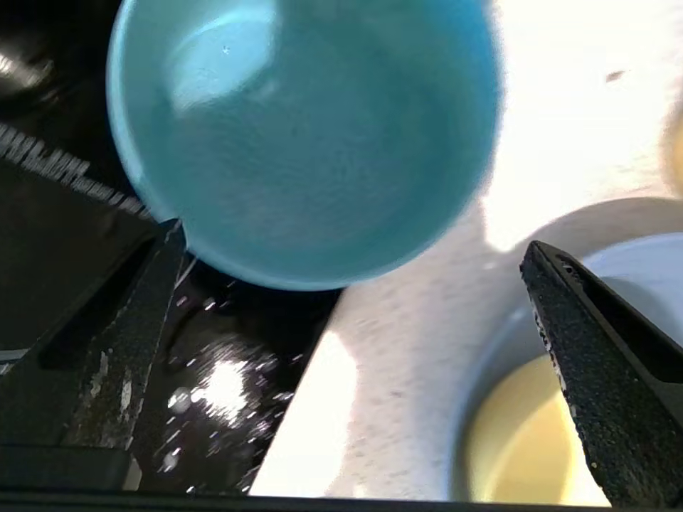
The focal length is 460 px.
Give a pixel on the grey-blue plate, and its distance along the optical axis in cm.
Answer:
(673, 284), 22.2 cm

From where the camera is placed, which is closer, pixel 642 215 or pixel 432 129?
pixel 432 129

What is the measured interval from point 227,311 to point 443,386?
102 millimetres

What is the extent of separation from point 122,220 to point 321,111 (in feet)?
0.287

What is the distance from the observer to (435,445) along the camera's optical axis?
21.3cm

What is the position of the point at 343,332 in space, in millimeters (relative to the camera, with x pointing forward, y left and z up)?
(199, -1, -33)

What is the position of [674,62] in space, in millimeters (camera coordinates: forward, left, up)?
(212, -145, 85)

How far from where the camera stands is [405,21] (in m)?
0.160

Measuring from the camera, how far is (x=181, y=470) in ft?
0.632

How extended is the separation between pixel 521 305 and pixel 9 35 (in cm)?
23.0

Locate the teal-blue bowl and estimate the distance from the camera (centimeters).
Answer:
(304, 135), 17.0 centimeters

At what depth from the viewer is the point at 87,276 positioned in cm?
17.5

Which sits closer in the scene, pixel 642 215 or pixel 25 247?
pixel 25 247

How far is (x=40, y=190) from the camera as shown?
0.167 meters

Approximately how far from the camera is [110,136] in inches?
6.71

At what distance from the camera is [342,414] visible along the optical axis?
203 millimetres

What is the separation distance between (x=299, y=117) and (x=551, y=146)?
0.112 metres

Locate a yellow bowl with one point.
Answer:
[523, 440]

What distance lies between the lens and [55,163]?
16.8 cm
